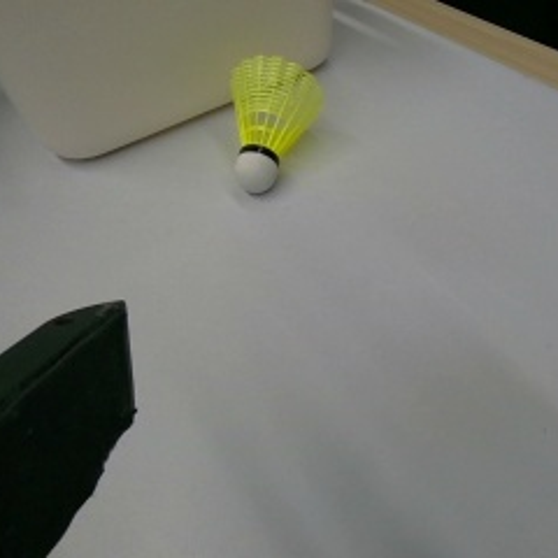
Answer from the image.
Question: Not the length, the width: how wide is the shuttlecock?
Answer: 48 mm

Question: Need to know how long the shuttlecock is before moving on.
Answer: 71 mm

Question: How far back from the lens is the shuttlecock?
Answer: 320 mm

